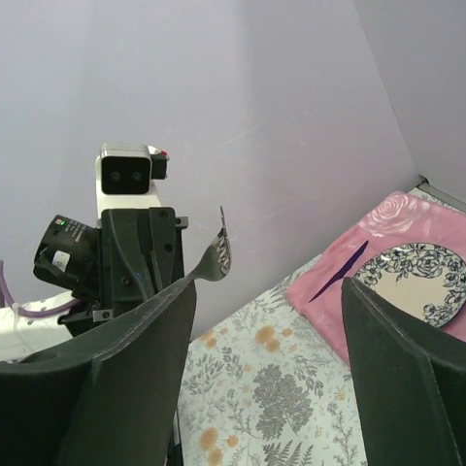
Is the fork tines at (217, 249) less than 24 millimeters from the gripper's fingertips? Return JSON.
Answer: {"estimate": false}
